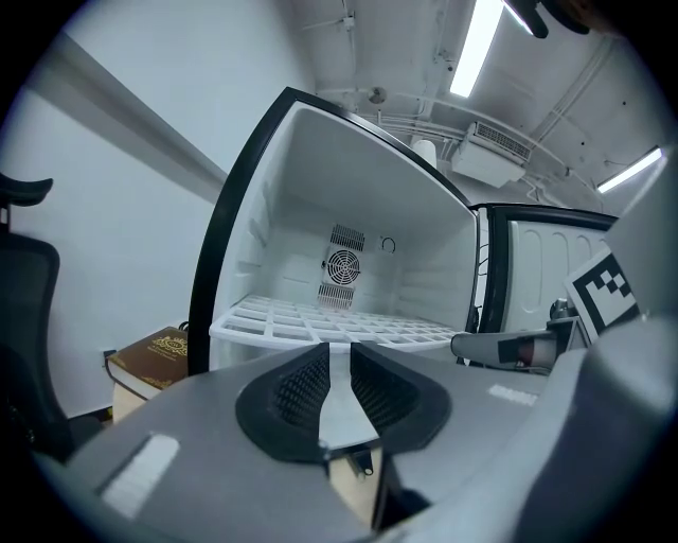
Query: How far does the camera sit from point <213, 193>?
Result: Depth: 74.1 centimetres.
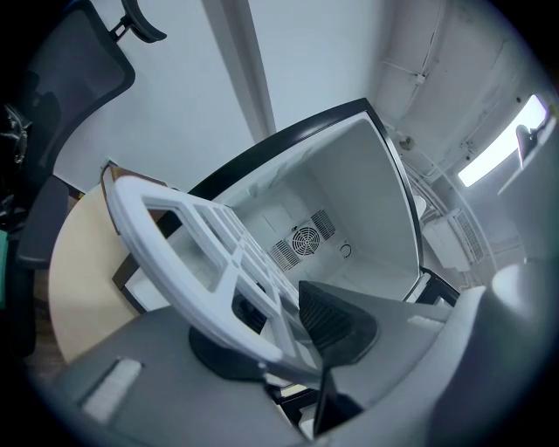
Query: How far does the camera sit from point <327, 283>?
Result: Depth: 38.4 centimetres.
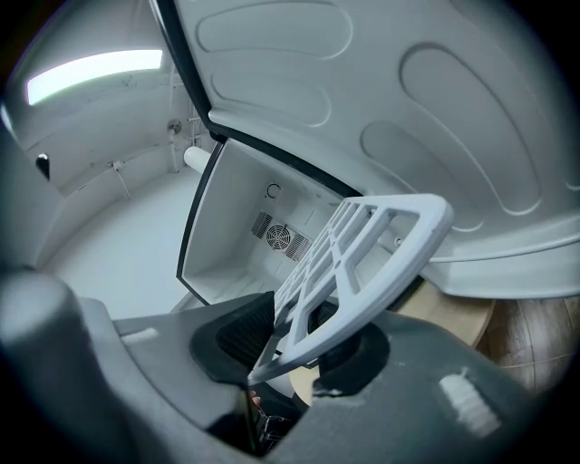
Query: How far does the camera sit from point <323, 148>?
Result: Depth: 11.2 centimetres.
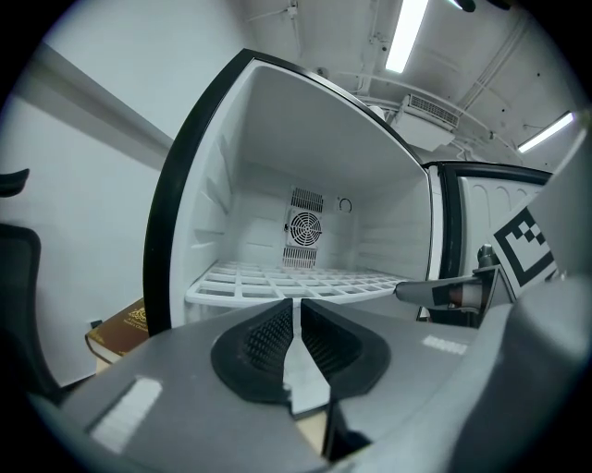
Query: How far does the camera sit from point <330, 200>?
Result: Depth: 36.2 centimetres.
